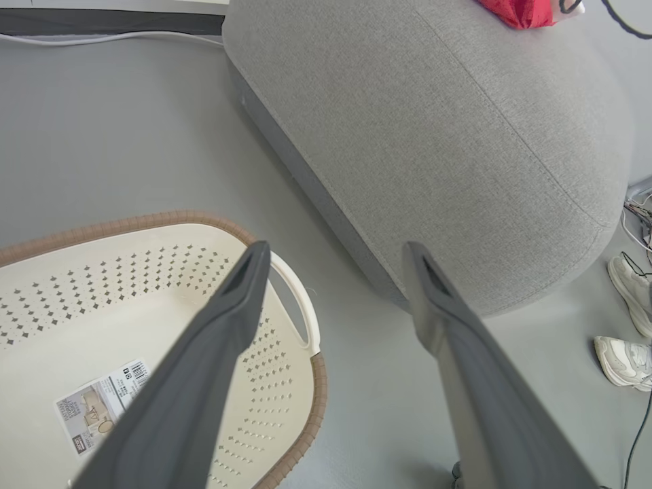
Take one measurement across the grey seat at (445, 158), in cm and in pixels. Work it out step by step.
Real span ≈ 45.0 cm
Opposite edges: (280, 158), (630, 158)
Apparent span = 630 - 280 = 350 px
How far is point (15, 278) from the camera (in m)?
0.223
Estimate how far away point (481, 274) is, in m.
0.354
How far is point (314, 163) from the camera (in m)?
0.444
